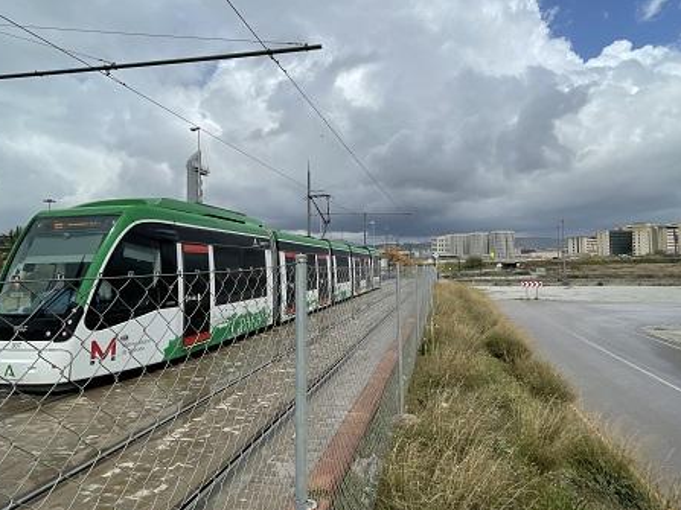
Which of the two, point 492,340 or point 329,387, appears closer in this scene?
point 329,387

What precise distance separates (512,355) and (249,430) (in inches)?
303

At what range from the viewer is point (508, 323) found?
16.0 m

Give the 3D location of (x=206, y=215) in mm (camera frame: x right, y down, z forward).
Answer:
(-3070, -909, 12403)

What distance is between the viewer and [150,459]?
5838mm

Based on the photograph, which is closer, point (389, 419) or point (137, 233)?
point (389, 419)

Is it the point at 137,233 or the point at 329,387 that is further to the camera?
the point at 137,233

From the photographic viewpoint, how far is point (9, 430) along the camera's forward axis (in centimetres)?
645

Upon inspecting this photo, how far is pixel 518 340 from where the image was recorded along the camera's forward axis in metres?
12.7

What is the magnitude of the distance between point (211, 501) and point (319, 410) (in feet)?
5.86

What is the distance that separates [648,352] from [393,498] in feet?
46.9

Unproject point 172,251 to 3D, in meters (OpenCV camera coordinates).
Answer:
(-3.08, -0.05, 9.99)

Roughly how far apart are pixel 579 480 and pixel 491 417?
1.34 m

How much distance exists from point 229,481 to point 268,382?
2456 mm

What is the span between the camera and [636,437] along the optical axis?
25.7 feet

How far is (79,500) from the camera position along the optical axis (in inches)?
195

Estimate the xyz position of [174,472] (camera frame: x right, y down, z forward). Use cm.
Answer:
(-164, 217, 541)

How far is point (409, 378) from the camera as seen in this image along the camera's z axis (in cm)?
838

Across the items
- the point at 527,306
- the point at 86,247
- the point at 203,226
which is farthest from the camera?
the point at 527,306

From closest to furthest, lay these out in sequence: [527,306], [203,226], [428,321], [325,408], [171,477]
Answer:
1. [171,477]
2. [325,408]
3. [203,226]
4. [428,321]
5. [527,306]

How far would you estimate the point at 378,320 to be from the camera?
41.8ft

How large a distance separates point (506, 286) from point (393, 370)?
173ft

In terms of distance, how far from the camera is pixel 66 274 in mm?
8255
